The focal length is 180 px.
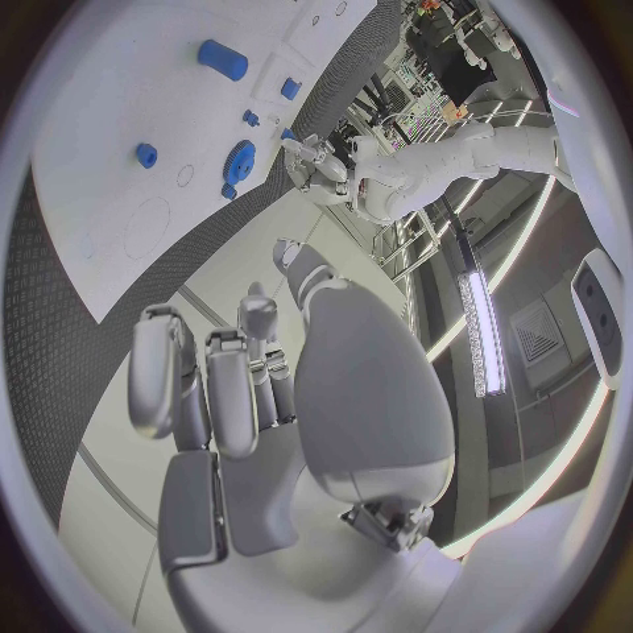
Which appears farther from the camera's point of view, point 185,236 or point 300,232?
point 300,232

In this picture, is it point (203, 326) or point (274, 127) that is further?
point (203, 326)

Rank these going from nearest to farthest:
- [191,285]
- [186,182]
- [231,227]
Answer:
[186,182]
[231,227]
[191,285]

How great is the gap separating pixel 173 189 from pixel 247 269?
949mm

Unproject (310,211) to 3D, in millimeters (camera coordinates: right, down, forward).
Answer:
(0, -705, 1387)

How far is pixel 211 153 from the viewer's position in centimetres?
16.7

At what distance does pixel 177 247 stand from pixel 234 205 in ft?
0.509

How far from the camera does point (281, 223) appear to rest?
123.2cm

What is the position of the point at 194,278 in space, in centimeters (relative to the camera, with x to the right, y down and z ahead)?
(-63.3, -16.8, 84.3)

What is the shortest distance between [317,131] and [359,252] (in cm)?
96.4

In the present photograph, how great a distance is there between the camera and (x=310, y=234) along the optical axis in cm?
137.7

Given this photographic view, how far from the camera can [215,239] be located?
1.173 ft

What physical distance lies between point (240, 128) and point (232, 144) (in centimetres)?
2.1

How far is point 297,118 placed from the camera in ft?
0.942

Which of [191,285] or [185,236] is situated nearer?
[185,236]

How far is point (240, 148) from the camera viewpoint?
20.1cm

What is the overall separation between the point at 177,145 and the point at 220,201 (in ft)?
0.530

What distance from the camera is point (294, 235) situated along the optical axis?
1.281 m

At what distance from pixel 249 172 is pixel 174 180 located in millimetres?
140

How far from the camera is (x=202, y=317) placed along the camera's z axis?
85.2 cm

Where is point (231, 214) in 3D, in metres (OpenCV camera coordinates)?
(-0.179, -0.187, 0.355)

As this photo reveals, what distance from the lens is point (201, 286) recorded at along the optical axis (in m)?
0.864

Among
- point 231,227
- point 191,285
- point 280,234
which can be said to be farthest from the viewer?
point 280,234
